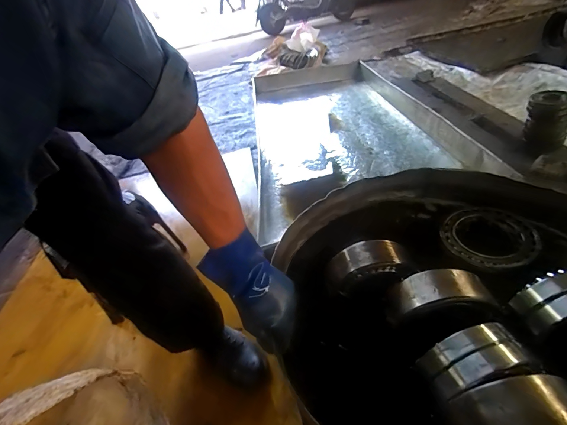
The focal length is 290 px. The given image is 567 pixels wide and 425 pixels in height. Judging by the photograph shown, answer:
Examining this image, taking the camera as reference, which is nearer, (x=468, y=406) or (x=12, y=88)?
(x=12, y=88)

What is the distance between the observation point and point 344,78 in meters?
2.103

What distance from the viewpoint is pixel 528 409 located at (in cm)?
31.8

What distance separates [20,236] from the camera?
144.3 centimetres

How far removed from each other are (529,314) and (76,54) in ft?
2.140

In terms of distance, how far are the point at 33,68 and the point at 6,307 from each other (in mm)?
1385

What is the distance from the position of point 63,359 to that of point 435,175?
128.3cm

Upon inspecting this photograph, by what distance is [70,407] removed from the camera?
810mm

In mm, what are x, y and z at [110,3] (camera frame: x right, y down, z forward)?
(-124, -151, 208)

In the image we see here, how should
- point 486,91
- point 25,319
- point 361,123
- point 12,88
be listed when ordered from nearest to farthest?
point 12,88, point 25,319, point 361,123, point 486,91

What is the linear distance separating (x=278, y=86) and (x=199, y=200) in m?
2.012

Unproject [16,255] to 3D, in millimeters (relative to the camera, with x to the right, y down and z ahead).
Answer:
(-1303, 209, 1413)

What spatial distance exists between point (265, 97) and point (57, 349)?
1.832 metres

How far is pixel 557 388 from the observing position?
0.333 meters

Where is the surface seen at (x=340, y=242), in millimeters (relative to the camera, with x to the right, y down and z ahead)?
(136, 72, 682)

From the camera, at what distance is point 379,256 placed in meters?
0.517

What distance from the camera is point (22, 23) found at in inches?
6.96

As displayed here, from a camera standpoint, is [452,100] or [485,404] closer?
[485,404]

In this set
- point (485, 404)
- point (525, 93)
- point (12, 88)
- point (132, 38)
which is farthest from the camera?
point (525, 93)

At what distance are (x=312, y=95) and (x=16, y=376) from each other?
6.645 ft

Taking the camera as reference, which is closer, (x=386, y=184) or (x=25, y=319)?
(x=386, y=184)

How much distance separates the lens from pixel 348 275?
0.547 m

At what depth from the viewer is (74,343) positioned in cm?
103.2
